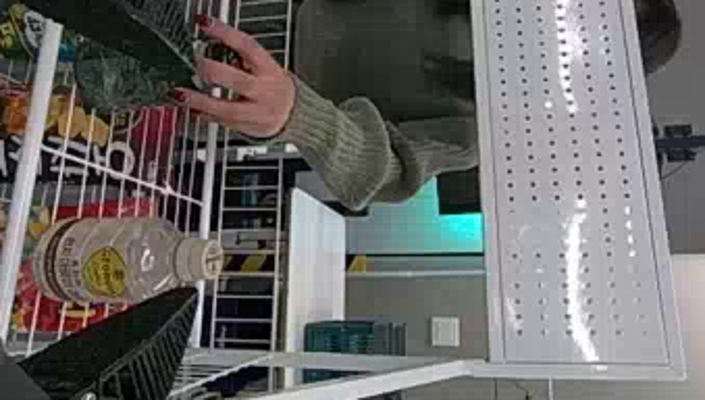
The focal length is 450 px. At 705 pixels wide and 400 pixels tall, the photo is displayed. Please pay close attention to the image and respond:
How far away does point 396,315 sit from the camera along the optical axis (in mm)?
2071

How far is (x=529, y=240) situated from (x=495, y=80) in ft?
0.63

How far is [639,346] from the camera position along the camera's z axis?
41.5 cm

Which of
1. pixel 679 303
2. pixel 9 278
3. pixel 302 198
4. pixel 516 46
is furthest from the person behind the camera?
pixel 679 303

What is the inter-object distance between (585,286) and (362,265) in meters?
1.74

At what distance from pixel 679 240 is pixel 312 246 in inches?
86.82

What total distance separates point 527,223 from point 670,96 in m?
2.85

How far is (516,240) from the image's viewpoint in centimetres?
46.0

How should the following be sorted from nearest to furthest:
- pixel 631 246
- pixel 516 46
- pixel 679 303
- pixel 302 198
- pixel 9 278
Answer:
1. pixel 9 278
2. pixel 631 246
3. pixel 516 46
4. pixel 302 198
5. pixel 679 303

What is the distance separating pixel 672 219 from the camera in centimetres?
244.9

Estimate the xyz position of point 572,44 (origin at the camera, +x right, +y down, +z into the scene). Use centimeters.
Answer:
(26.2, -18.4, 51.5)

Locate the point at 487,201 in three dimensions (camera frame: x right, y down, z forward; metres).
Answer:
(0.145, 0.001, 0.477)

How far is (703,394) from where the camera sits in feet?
5.73

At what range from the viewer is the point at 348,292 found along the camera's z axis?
214.4 cm

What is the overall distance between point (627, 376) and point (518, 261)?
0.449 feet

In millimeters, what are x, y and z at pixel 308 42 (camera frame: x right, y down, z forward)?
(-82, -295, 840)

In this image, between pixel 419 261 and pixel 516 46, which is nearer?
pixel 516 46

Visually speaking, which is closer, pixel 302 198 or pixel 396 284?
pixel 302 198

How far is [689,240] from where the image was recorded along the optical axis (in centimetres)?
235.8

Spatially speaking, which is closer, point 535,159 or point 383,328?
point 535,159

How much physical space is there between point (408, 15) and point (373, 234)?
4.931 feet

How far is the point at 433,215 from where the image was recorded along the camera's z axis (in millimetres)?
2170

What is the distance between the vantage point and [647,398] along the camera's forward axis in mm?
1791
